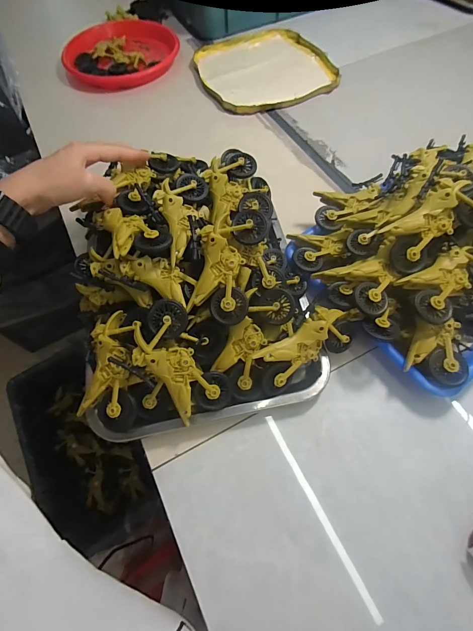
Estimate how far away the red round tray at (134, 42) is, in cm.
69.0
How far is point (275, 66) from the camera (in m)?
0.655
